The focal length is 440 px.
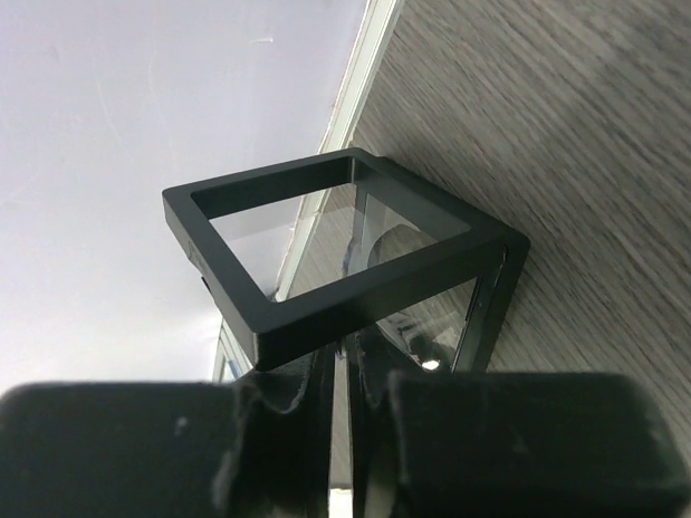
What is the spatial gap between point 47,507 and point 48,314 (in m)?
0.336

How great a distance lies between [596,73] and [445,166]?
51 millimetres

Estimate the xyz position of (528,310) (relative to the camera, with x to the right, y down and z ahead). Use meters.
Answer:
(0.052, 0.015, 0.124)

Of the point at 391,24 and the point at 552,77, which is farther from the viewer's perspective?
the point at 391,24

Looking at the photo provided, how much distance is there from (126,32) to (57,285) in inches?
7.19

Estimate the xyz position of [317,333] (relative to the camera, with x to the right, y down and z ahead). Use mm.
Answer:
(-6, 16, 96)

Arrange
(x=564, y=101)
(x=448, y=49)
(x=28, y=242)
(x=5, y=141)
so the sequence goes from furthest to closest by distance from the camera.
(x=28, y=242)
(x=5, y=141)
(x=448, y=49)
(x=564, y=101)

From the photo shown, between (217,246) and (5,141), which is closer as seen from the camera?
(217,246)

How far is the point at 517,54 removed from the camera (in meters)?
0.107

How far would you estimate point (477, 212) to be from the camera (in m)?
0.125

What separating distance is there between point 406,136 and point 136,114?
0.448ft

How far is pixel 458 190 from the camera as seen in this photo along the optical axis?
13.5 cm

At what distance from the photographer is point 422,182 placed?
0.464 ft

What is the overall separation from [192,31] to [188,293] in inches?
9.28

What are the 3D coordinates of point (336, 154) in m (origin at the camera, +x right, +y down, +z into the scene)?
(-0.003, -0.036, 0.152)

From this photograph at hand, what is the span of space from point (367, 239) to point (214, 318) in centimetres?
32.7

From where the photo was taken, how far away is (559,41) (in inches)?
3.84

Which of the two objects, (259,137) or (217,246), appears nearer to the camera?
(217,246)

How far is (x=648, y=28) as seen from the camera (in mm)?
83

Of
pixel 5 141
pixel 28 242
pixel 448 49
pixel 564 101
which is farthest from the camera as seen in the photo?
pixel 28 242

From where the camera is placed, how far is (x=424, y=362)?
0.495 ft

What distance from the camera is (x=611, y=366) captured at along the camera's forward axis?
0.350 feet

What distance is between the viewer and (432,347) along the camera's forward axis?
15.0cm
